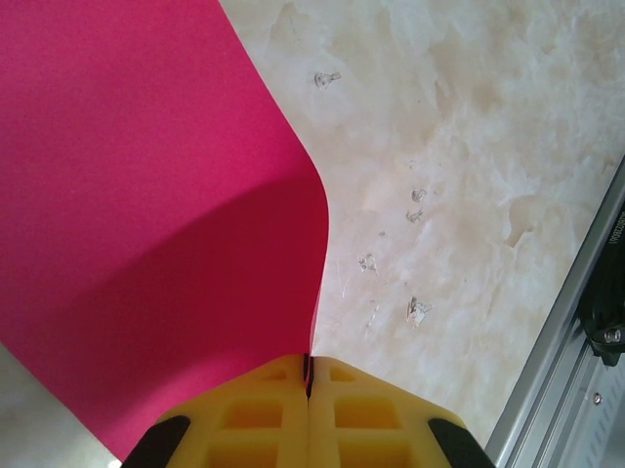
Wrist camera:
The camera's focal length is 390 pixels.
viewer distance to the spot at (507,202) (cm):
23.5
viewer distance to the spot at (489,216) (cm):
22.4
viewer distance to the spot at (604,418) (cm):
31.2
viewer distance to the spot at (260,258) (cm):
13.5
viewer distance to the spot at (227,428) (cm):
6.6
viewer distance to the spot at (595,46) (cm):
31.3
